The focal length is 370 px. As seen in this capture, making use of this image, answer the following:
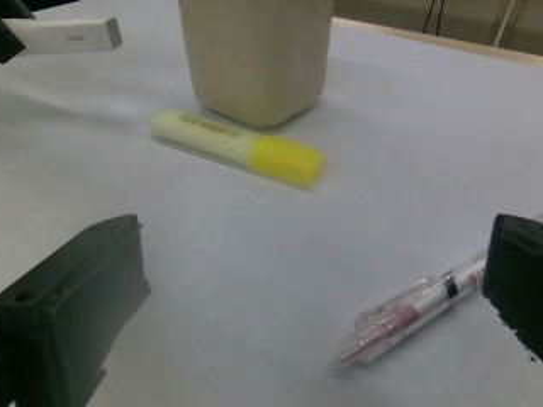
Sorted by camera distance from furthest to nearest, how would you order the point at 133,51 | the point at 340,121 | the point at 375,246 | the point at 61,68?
1. the point at 133,51
2. the point at 61,68
3. the point at 340,121
4. the point at 375,246

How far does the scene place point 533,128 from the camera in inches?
10.22

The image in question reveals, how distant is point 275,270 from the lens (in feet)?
0.555

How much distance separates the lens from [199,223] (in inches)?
7.58

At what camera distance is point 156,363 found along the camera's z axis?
138 mm

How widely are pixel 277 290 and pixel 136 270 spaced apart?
0.087 m

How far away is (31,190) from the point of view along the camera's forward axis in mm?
215

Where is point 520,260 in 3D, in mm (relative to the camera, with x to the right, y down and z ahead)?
(54, 12, 78)

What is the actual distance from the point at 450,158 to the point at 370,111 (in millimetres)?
74

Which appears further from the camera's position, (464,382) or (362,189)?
(362,189)

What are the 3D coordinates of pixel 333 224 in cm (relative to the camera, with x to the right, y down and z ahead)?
(3.2, 1.1, 19.0)

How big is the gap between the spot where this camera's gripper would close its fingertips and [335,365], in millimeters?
60

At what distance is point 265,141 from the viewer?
222 millimetres

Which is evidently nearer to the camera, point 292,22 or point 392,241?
point 392,241

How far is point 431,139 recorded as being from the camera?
248 mm

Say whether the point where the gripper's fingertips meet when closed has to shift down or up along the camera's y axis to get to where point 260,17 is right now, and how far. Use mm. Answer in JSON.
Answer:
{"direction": "up", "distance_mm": 109}

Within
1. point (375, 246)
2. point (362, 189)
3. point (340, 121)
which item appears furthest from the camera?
point (340, 121)

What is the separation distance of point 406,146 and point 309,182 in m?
0.079

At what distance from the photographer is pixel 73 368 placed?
62 millimetres

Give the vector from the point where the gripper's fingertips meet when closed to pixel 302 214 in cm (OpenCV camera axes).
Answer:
(0.6, -0.1, 8.4)

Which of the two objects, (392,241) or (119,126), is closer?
(392,241)

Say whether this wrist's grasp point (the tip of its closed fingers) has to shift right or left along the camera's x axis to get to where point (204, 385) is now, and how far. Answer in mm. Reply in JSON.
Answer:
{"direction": "left", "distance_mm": 35}

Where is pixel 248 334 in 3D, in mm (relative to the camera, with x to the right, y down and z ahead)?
(-9, 52, 146)

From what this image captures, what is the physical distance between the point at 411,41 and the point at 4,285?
1.345 feet

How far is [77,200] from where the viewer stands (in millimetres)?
207

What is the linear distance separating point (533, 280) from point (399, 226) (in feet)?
0.374

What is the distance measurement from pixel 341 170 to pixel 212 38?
11.4cm
